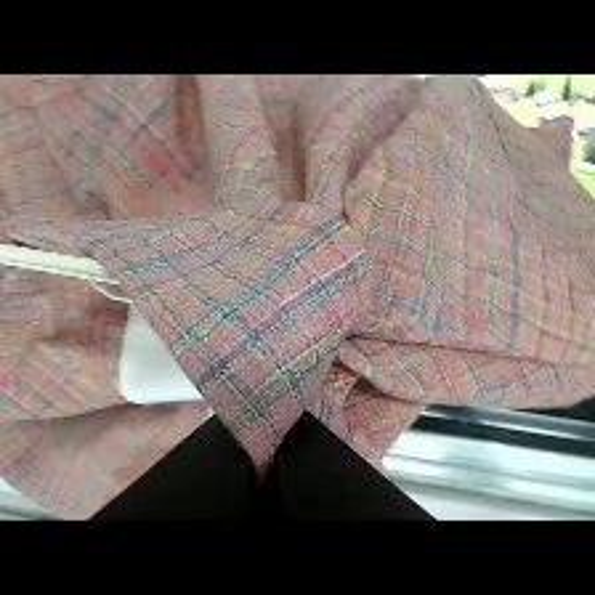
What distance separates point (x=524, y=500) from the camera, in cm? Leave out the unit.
43.0

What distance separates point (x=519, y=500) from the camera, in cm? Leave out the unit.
43.0

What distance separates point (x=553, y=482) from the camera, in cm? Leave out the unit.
42.4

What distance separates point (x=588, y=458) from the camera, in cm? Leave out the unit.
41.6

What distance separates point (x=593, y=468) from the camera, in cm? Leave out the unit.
41.7

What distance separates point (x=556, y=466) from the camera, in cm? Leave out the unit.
42.1

